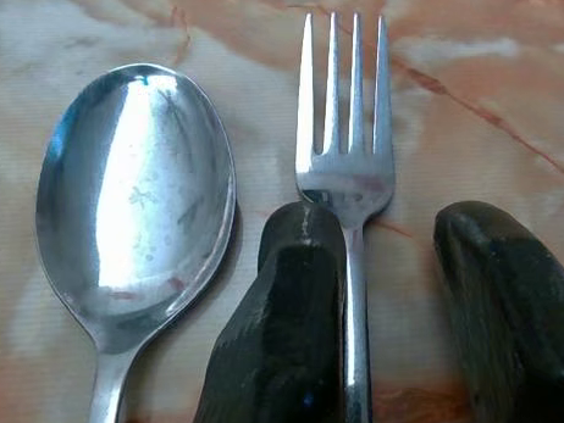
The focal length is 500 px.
(1) From where this photo was taken, how far away is the spot at pixel (557, 113)? I need it in cm. Format: JSON
Solution: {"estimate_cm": 13.4}
(2) Which has the larger distance to the camera, the spot at pixel (424, 95) or the spot at pixel (368, 250)? Format: JSON
Solution: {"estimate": "spot at pixel (424, 95)"}
(3) The spot at pixel (342, 120) — depth? I need it in cm. Format: JSON
Solution: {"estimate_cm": 12.8}
(4) Could you check if the spot at pixel (348, 106) is closer to the camera than 5.8 centimetres? Format: JSON
Solution: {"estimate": false}
(5) Say the depth of the spot at pixel (160, 260). I need it in cm. Format: JSON
Solution: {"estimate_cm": 10.2}
